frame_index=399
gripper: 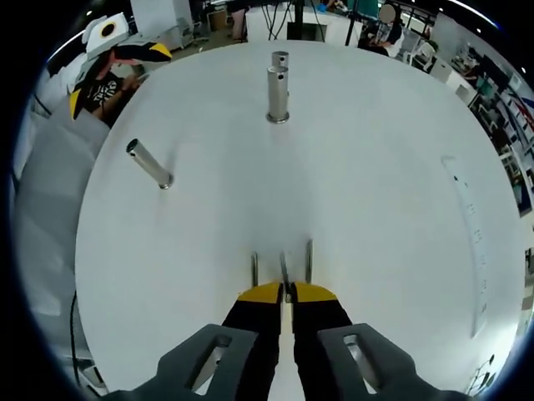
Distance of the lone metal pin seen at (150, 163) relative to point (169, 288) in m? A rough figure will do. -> 0.11
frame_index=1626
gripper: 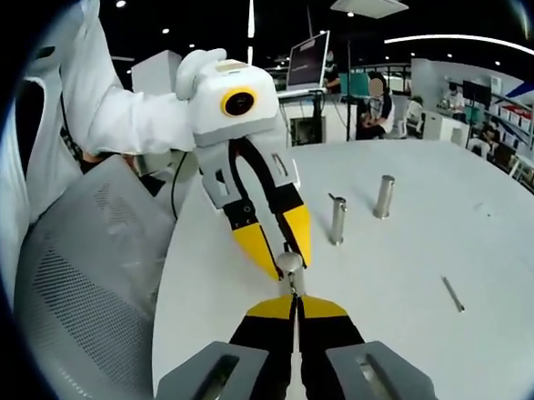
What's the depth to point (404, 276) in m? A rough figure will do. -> 0.16
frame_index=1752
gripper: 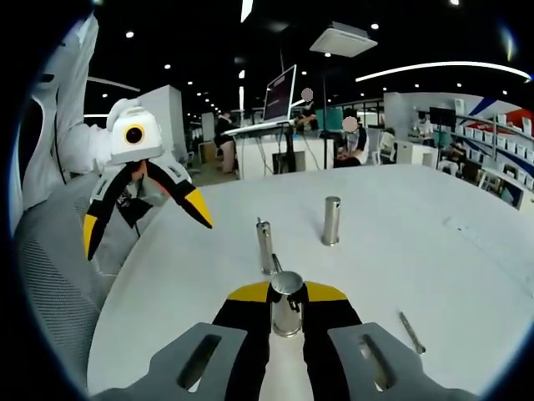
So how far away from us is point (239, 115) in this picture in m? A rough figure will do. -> 4.43
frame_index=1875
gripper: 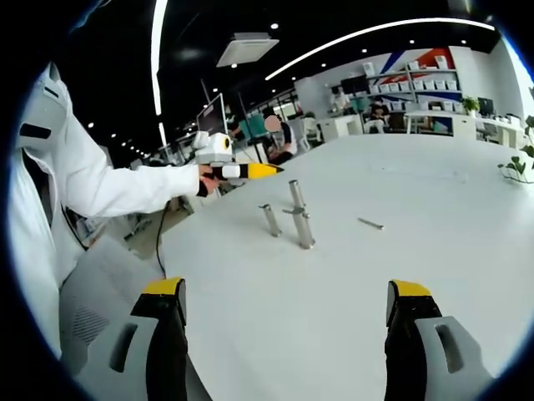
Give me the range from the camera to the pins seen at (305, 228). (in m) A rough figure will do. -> 0.25
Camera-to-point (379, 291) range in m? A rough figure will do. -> 0.16
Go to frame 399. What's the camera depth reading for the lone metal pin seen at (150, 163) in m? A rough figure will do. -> 0.12
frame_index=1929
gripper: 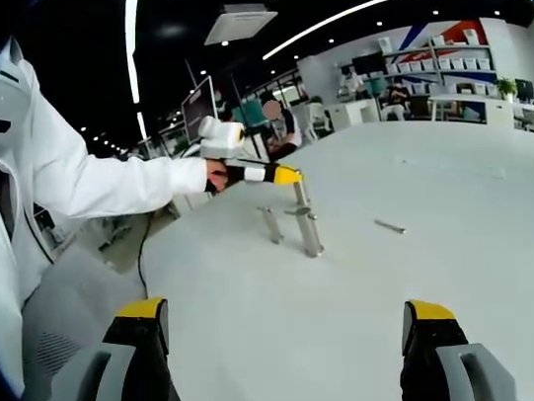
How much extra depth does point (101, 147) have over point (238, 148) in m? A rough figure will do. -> 3.47
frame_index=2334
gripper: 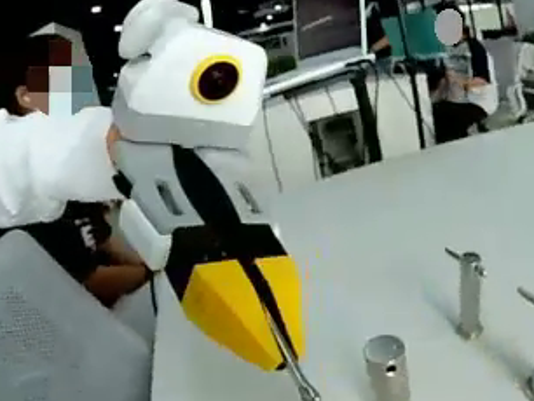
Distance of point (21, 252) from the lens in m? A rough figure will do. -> 0.25
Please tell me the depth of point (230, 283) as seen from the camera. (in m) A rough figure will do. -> 0.14
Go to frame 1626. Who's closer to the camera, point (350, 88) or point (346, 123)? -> point (350, 88)
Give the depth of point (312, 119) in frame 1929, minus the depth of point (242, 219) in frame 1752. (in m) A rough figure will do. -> 3.10
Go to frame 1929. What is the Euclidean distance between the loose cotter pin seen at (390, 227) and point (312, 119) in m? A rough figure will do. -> 3.54
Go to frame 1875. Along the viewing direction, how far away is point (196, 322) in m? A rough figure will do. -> 0.19
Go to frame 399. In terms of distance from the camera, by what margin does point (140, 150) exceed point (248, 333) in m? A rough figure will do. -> 0.05
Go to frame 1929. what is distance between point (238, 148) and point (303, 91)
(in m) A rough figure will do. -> 5.93
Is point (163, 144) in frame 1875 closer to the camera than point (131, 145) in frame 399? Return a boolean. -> false
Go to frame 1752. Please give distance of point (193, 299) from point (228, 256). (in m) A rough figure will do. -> 0.08
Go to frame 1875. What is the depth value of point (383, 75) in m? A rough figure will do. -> 3.37
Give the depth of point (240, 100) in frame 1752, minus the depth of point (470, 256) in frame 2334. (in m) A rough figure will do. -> 4.13
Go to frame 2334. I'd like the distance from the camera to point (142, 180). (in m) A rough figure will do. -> 0.17
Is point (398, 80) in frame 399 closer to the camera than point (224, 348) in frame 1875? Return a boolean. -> false
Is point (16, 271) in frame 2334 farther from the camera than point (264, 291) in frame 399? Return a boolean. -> true
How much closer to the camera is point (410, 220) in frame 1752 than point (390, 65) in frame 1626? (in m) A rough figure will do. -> 3.16
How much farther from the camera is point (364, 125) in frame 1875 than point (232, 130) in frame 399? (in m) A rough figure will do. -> 3.42
